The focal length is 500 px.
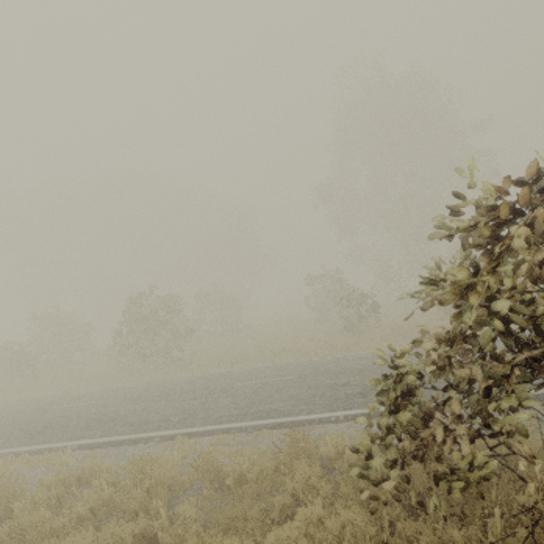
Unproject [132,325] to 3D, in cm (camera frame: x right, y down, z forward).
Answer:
(-574, 242, 2223)

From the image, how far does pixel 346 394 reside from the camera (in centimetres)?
1046

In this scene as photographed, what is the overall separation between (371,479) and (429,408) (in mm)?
920

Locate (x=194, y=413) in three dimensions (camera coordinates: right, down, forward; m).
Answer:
(-1.72, 3.28, 11.53)

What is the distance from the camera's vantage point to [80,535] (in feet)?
20.2

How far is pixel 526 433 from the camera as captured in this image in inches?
118

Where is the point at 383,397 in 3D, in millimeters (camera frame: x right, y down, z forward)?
(1129, 1276, 4826)

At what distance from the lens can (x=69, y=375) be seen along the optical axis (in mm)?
24180

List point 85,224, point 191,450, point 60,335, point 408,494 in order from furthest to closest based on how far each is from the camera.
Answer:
point 85,224 > point 60,335 > point 191,450 > point 408,494

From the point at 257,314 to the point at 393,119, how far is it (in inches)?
956

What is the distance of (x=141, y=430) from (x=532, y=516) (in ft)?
28.2

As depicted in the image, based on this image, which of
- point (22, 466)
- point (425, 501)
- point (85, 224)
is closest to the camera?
point (425, 501)

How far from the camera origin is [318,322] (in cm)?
2774

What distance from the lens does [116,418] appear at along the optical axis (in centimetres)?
1265

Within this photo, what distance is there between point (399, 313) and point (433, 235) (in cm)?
2428

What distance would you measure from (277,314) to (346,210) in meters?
11.1

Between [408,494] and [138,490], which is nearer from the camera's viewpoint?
[408,494]

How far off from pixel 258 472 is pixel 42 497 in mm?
3132

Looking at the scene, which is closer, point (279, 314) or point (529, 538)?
point (529, 538)

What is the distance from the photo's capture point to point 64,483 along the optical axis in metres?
8.43

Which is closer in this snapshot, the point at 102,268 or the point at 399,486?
the point at 399,486
